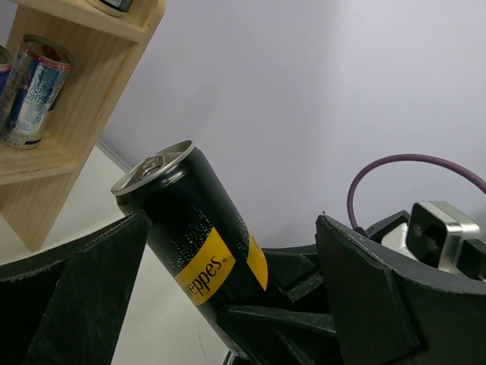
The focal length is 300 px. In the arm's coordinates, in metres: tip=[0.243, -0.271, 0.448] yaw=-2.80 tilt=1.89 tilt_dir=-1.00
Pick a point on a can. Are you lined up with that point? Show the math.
Can: at (193, 228)
Going straight down, the gripper lands at: (198, 256)
Gap right in the picture ≈ -0.011 m
Gap up in the picture ≈ 0.005 m
Picture right, in the arm's axes = (cos(yaw), sin(yaw)) = (cos(-2.80), sin(-2.80)) = (-0.942, -0.335)
Picture up, in the arm's axes = (-sin(yaw), cos(yaw)) = (0.335, -0.942)
Move = gap right · picture right + gap up · picture up = -0.011 · (-0.942, -0.335) + 0.005 · (0.335, -0.942) = (0.012, -0.001) m
Goal = tip + move = (0.243, -0.271) + (0.012, -0.001) = (0.255, -0.272) m
Distance to move = √(0.012² + (-0.001)²) = 0.012 m
Lined up (within 0.02 m)? 0.012 < 0.02, so yes
